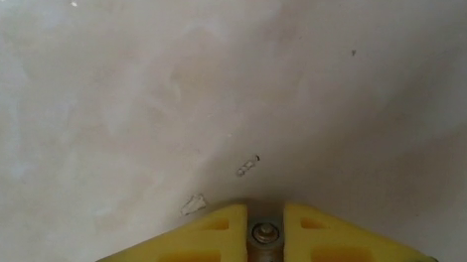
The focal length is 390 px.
The straight-line distance between the gripper tips and the battery is 3 mm.
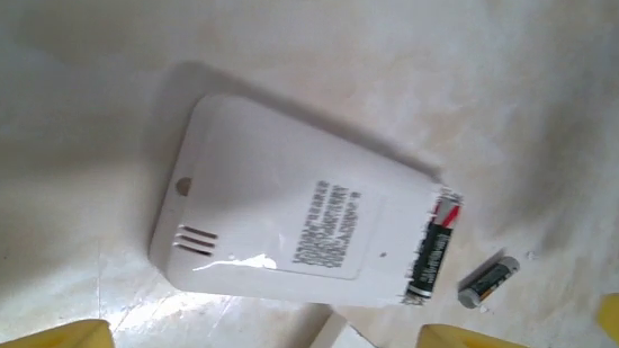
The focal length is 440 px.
The straight-line distance between the gripper tips and the battery located at (x=480, y=288) is 169 mm.
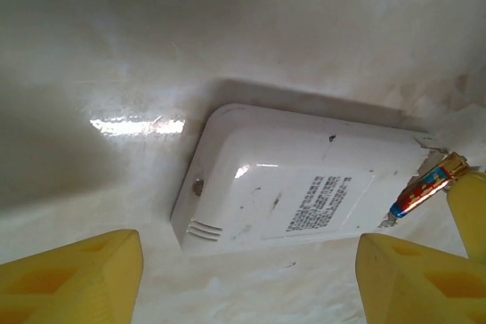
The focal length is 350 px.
The straight-line distance between the gripper tips and the label located at (x=327, y=193) is 42 mm.
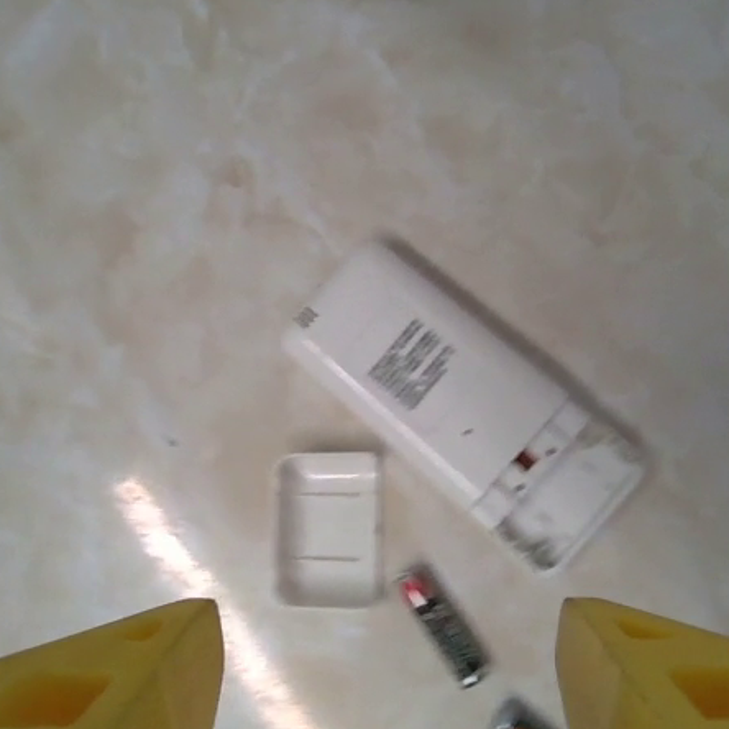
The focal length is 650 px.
The straight-line distance between the gripper tips and the battery located at (x=424, y=593) is 135 mm.
